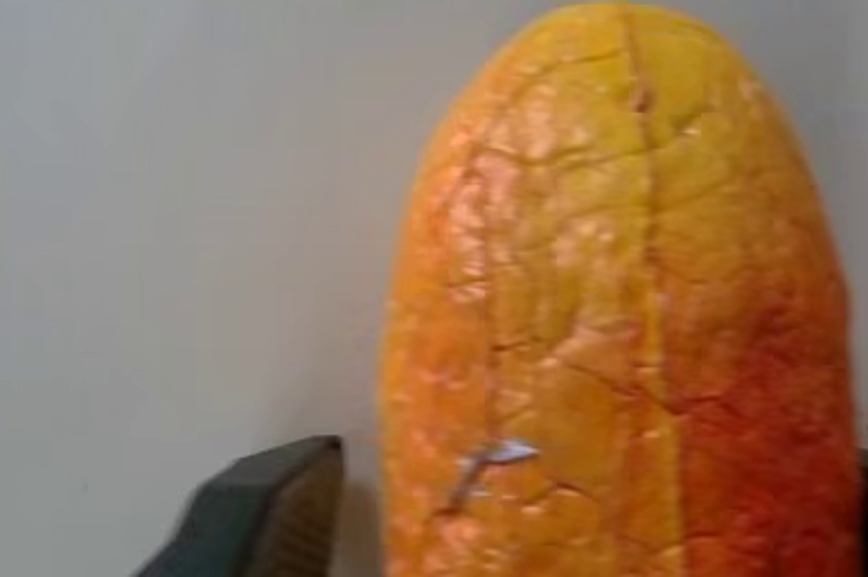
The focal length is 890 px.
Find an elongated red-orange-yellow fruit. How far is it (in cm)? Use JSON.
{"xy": [623, 469], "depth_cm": 6.8}
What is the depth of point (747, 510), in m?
0.069
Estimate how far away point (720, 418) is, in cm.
7.0
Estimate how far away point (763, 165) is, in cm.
7.9
